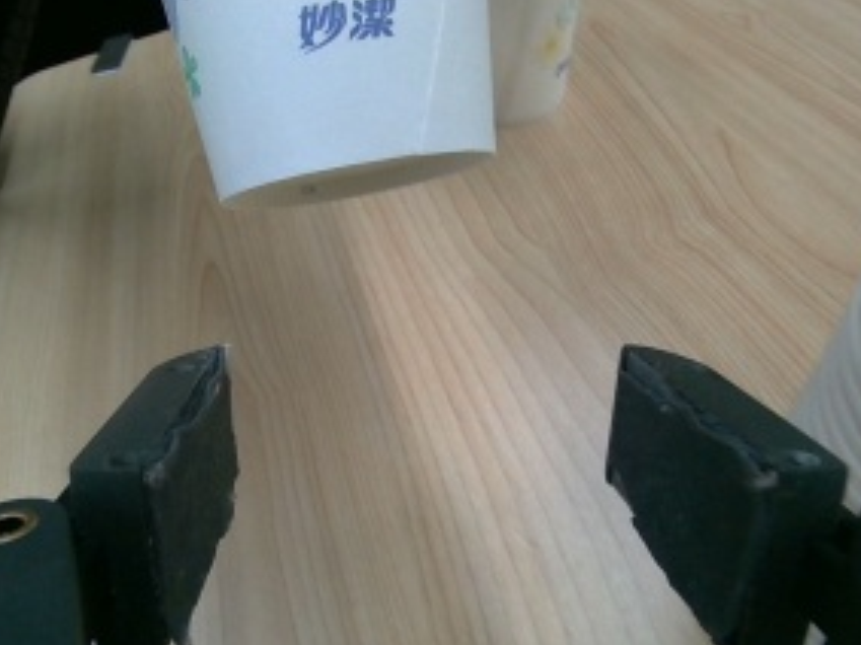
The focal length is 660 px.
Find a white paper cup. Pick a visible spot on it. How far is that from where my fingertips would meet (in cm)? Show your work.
Where the fingertips would meet: pixel (422, 397), depth ≈ 11.2 cm
White paper cup: pixel (336, 77), depth ≈ 10.2 cm
Ahead = object depth − fingertip depth = 10.2 − 11.2 = -1.0 cm
Right of the fingertips ≈ -1.4 cm
Down from the fingertips ≈ -5.0 cm
Total distance = √(ahead² + right² + down²) = √((-1.0)² + (-1.4)² + (-5.0)²) = 5.3 cm
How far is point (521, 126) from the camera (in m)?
0.310
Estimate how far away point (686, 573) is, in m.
0.079
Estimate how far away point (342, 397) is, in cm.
23.1
